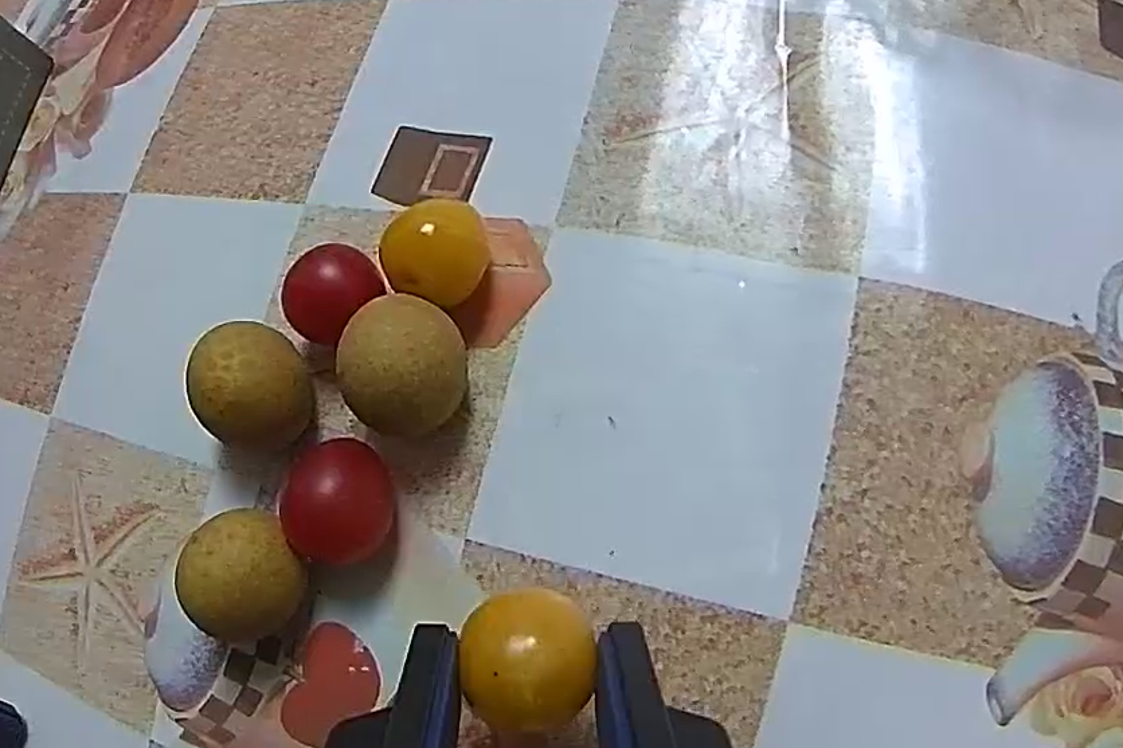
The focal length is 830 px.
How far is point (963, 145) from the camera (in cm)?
14.5
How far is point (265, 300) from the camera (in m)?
0.185
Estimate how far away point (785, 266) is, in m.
0.152
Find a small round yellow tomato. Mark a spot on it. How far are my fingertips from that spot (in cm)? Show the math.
Where the fingertips would meet: at (529, 672), depth ≈ 12.9 cm
Small round yellow tomato: at (524, 645), depth ≈ 11.4 cm
Forward = object depth - fingertip depth = 11.4 - 12.9 = -1.5 cm
Right of the fingertips ≈ -0.1 cm
Down from the fingertips ≈ -0.8 cm
Total distance = √(forward² + right² + down²) = √((-1.5)² + (-0.1)² + (-0.8)²) = 1.7 cm
